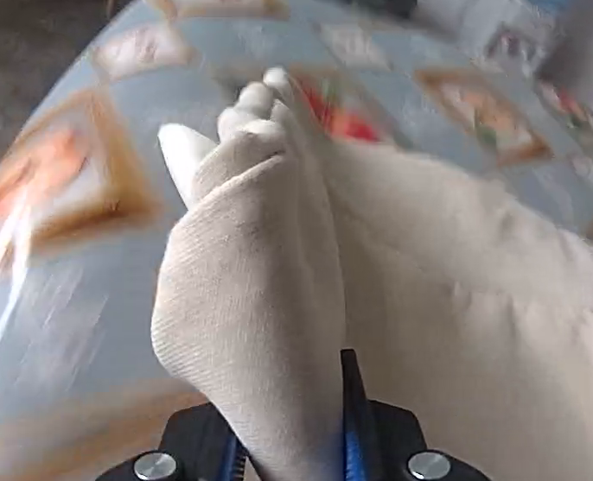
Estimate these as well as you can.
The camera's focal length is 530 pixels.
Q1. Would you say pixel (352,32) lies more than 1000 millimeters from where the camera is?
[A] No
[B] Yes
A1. [A] No

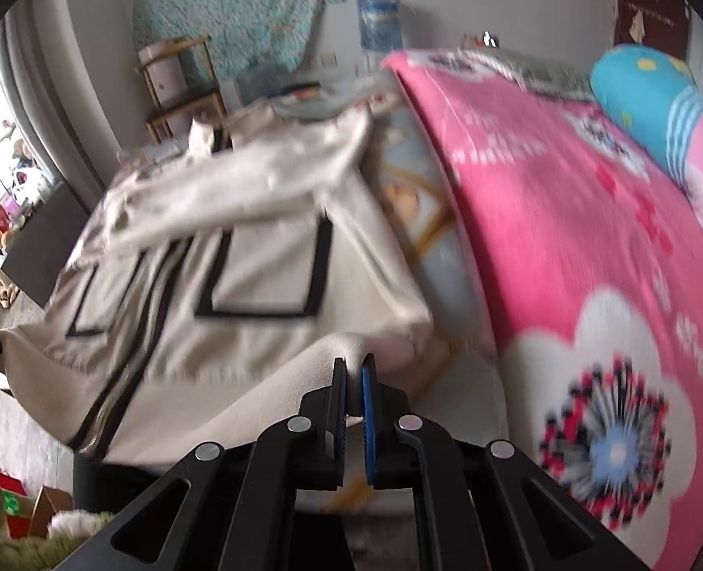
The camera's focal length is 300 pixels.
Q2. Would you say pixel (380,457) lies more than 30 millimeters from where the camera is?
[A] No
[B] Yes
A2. [B] Yes

